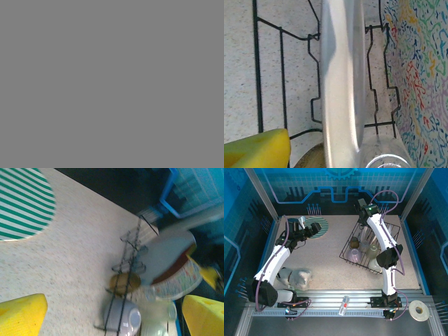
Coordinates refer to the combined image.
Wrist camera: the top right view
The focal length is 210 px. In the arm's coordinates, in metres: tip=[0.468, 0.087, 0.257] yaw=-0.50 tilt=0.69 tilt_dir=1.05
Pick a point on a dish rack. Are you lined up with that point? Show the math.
Dish rack: pixel (255, 38)
Where the gripper would land if it went straight down: (366, 120)
Offset right in the image ≈ -0.121 m
Offset up in the image ≈ 0.091 m
Image right, in the arm's axes = (cos(yaw), sin(yaw)) = (cos(-0.50), sin(-0.50)) = (0.878, -0.479)
Image up, in the arm's axes = (-sin(yaw), cos(yaw)) = (0.479, 0.878)
Move = offset right × image right + offset up × image up = -0.121 × (0.878, -0.479) + 0.091 × (0.479, 0.878) = (-0.063, 0.138) m
New position = tip + move = (0.468, 0.087) + (-0.063, 0.138) = (0.405, 0.225) m
Length of the move = √((-0.063)² + 0.138²) = 0.152 m
Lined up (within 0.02 m)? 0.152 ≥ 0.02, so no
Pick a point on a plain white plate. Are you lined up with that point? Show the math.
Plain white plate: pixel (341, 65)
Where the gripper would land if it went straight down: (366, 120)
Offset right in the image ≈ -0.014 m
Offset up in the image ≈ 0.036 m
Image right, in the arm's axes = (cos(yaw), sin(yaw)) = (cos(-0.50), sin(-0.50)) = (0.878, -0.479)
Image up, in the arm's axes = (-sin(yaw), cos(yaw)) = (0.479, 0.878)
Move = offset right × image right + offset up × image up = -0.014 × (0.878, -0.479) + 0.036 × (0.479, 0.878) = (0.005, 0.038) m
New position = tip + move = (0.468, 0.087) + (0.005, 0.038) = (0.473, 0.125) m
Length of the move = √(0.005² + 0.038²) = 0.038 m
Lined up (within 0.02 m)? 0.038 ≥ 0.02, so no
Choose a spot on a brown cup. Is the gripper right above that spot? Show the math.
Brown cup: pixel (306, 167)
Where the gripper would land if it went straight down: (366, 120)
Offset right in the image ≈ -0.065 m
Offset up in the image ≈ -0.046 m
Image right, in the arm's axes = (cos(yaw), sin(yaw)) = (cos(-0.50), sin(-0.50)) = (0.878, -0.479)
Image up, in the arm's axes = (-sin(yaw), cos(yaw)) = (0.479, 0.878)
Move = offset right × image right + offset up × image up = -0.065 × (0.878, -0.479) + (-0.046) × (0.479, 0.878) = (-0.079, -0.009) m
New position = tip + move = (0.468, 0.087) + (-0.079, -0.009) = (0.389, 0.078) m
Length of the move = √((-0.079)² + (-0.009)²) = 0.080 m
Lined up (within 0.02 m)? 0.080 ≥ 0.02, so no
